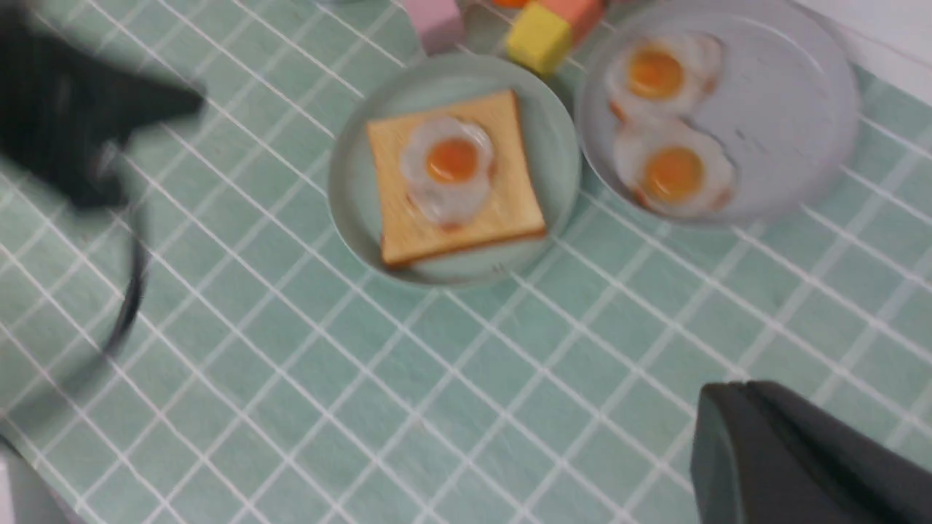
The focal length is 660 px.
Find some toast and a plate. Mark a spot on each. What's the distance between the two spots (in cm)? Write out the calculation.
Toast: at (419, 241), depth: about 46.7 cm
Plate: at (451, 78), depth: about 51.0 cm
Offset across the image: about 12.9 cm
Depth offset = 51.0 - 46.7 = 4.3 cm
Straight-line distance = sqrt(offset across the image^2 + depth offset^2) = sqrt(12.9^2 + 4.3^2) = 13.6 cm
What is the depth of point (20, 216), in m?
0.545
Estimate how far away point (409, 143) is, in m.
0.486
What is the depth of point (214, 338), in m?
0.491
